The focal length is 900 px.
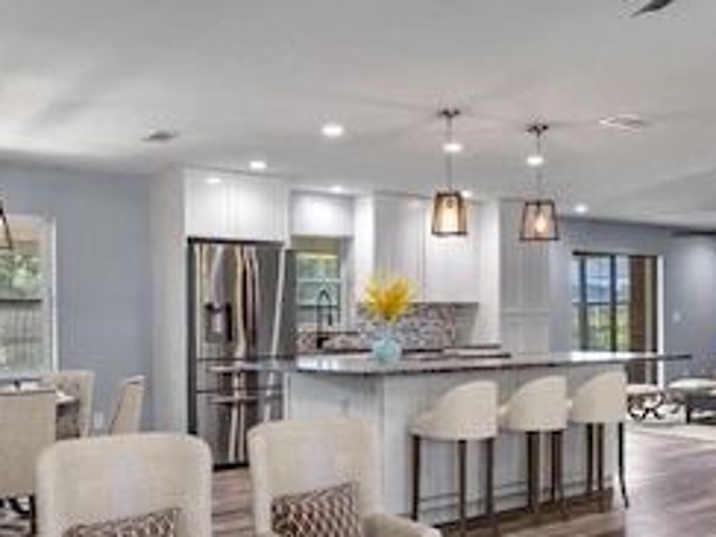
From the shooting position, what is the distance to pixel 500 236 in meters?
9.91

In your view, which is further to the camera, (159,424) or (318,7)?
(159,424)

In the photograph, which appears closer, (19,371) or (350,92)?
(350,92)

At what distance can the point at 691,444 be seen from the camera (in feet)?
28.4

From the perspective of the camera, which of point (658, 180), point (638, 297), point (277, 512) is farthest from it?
point (638, 297)

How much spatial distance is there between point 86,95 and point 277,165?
2483 millimetres

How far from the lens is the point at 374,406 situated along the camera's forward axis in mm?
5250

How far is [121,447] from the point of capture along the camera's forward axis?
118 inches

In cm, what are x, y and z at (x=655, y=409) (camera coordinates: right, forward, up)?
(383, 1120, -181)

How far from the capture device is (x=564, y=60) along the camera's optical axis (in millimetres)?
4681

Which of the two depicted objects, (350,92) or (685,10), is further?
(350,92)

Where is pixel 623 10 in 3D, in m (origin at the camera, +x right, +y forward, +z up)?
(1.16, 3.95, 1.11)

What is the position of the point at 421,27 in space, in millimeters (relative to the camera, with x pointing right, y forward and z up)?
(298, 4198, 1086)

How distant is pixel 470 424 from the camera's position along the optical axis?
4.99 meters

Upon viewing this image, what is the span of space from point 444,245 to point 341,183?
5.01 ft

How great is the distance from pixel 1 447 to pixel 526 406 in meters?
2.96

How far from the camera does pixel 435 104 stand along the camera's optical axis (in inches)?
221

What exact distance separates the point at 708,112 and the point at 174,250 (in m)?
4.48

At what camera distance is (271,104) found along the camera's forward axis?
5634 millimetres

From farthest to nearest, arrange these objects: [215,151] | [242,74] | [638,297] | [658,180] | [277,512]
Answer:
[638,297] > [658,180] > [215,151] > [242,74] > [277,512]

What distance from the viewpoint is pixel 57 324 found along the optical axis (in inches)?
312

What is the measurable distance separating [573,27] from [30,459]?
11.9ft

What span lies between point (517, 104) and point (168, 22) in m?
2.33
